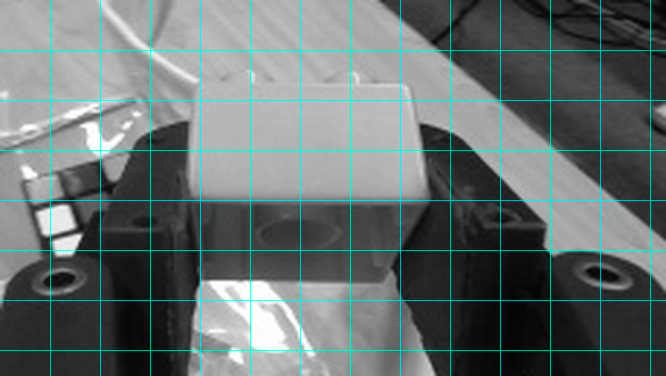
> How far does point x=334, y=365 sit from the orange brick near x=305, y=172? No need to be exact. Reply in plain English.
As the crow flies, the orange brick near x=305, y=172 to point x=334, y=365 is 26 cm.
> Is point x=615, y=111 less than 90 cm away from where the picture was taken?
Nope
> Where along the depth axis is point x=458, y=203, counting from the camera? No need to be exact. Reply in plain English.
Measured from the camera, point x=458, y=203 is 8 cm away.
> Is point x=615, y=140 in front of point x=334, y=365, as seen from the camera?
Nope
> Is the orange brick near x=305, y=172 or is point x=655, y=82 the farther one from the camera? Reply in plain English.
Between the orange brick near x=305, y=172 and point x=655, y=82, the greater distance from the camera belongs to point x=655, y=82.
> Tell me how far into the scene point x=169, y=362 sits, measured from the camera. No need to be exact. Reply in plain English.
In camera coordinates, point x=169, y=362 has a depth of 7 cm.
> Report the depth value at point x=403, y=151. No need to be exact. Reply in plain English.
Point x=403, y=151 is at a depth of 9 cm.
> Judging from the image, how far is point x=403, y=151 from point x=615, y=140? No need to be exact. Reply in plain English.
distance from point x=403, y=151 to point x=615, y=140 is roughly 158 cm
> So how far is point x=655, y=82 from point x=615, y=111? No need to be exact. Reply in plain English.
The distance of point x=655, y=82 from point x=615, y=111 is about 20 cm.
